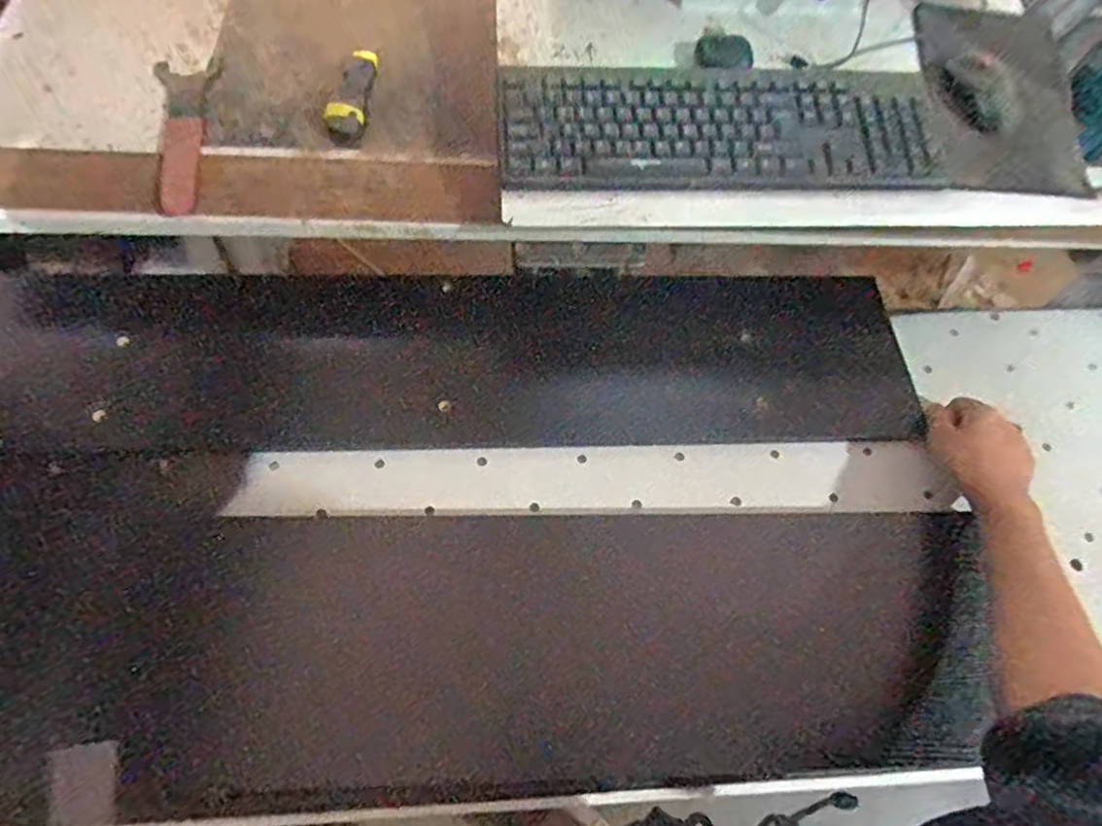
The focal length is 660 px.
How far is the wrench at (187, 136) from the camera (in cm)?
67.8
